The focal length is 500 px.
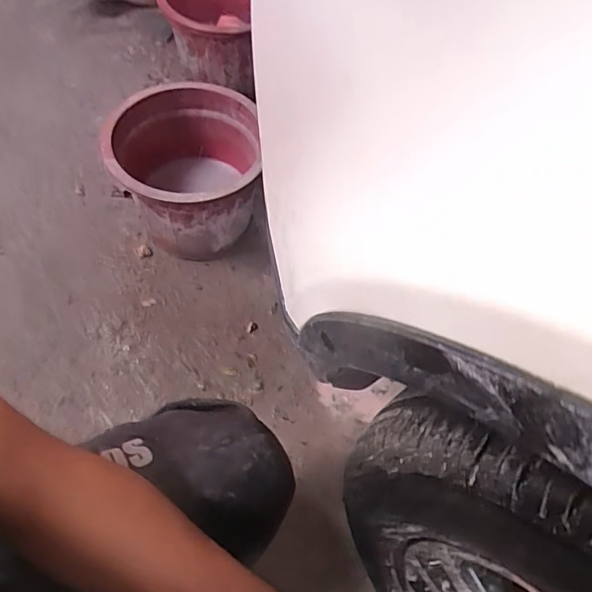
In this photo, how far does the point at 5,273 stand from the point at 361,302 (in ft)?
2.554

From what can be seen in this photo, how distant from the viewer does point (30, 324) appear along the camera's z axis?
32.06 inches

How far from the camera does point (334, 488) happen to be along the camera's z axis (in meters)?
0.765

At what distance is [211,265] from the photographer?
0.927 metres

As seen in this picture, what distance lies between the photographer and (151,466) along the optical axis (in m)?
0.437

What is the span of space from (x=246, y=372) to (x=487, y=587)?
20.60 inches

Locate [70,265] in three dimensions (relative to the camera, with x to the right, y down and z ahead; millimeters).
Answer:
(-393, -54, 866)

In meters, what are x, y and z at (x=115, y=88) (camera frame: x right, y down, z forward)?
(-0.375, -0.432, 1.034)

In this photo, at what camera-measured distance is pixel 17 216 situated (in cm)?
88.1

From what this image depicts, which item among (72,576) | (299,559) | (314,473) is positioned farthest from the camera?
(314,473)

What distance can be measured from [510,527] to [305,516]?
1.624 feet

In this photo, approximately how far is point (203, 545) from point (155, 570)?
0.123 ft

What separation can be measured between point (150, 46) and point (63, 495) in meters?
1.055

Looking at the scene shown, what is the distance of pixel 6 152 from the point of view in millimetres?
928

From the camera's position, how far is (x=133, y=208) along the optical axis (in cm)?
92.2

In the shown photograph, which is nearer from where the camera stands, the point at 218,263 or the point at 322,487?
the point at 322,487

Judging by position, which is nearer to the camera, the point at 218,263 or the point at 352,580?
the point at 352,580

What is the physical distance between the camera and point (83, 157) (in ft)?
3.100

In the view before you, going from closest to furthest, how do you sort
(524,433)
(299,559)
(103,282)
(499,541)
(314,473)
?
(524,433) → (499,541) → (299,559) → (314,473) → (103,282)

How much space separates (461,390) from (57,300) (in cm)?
77.1

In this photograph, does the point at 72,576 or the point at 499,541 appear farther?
the point at 72,576

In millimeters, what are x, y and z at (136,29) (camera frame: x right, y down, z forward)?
(-361, -604, 1126)

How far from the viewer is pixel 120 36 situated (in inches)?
45.28
